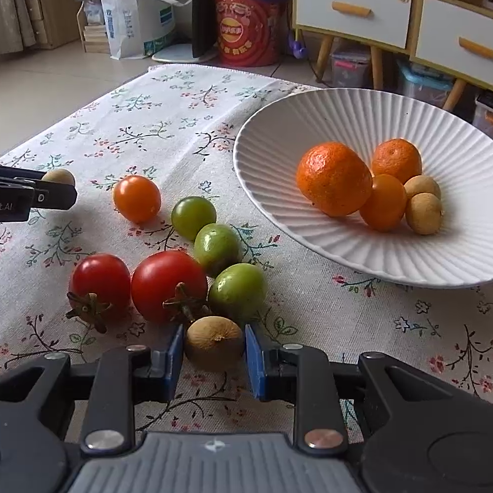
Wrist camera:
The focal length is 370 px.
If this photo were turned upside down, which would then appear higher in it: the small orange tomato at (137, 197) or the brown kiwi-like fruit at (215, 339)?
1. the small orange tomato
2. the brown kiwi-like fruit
2
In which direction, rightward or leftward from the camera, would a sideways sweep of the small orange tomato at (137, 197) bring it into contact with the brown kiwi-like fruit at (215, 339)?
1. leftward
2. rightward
2
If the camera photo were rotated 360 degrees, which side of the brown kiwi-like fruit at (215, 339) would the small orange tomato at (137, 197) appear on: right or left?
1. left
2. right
1
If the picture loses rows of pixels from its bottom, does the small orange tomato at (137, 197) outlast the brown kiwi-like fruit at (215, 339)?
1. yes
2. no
1
